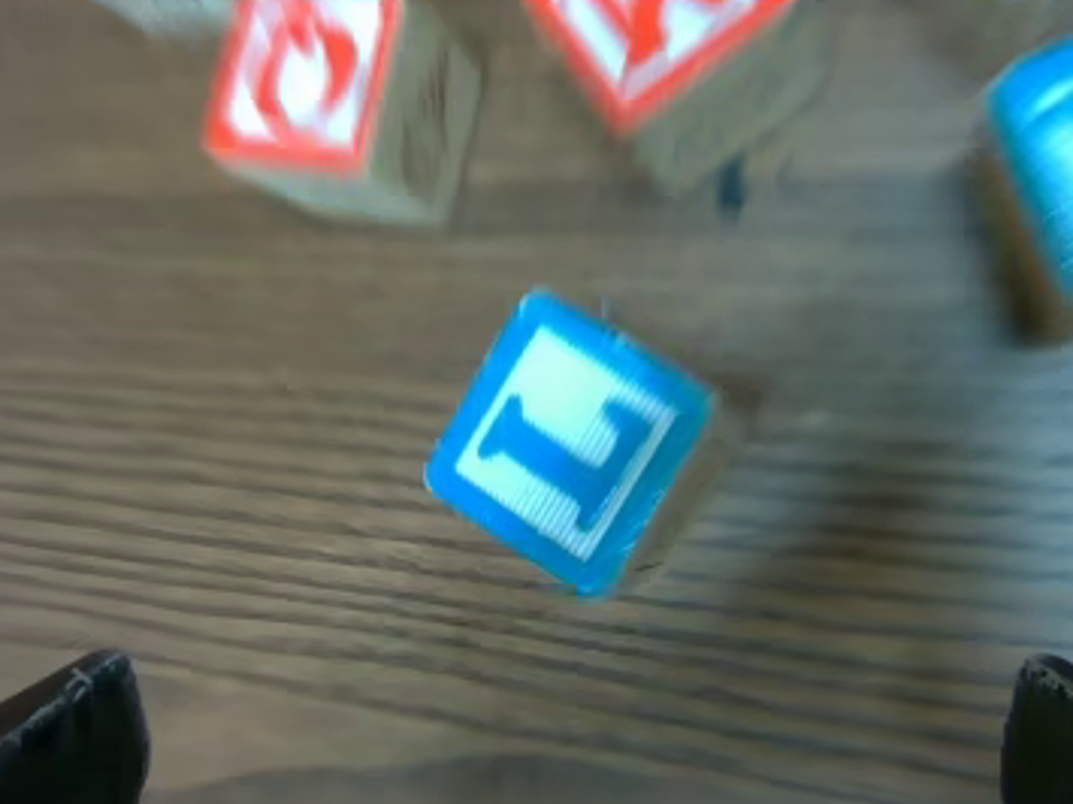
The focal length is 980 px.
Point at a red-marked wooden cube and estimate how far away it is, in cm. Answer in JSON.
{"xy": [352, 80], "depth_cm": 14.6}
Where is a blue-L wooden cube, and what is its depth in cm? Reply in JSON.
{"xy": [587, 442], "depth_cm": 12.3}
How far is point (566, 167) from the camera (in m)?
0.167
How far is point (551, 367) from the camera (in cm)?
12.6
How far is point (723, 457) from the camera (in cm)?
15.0
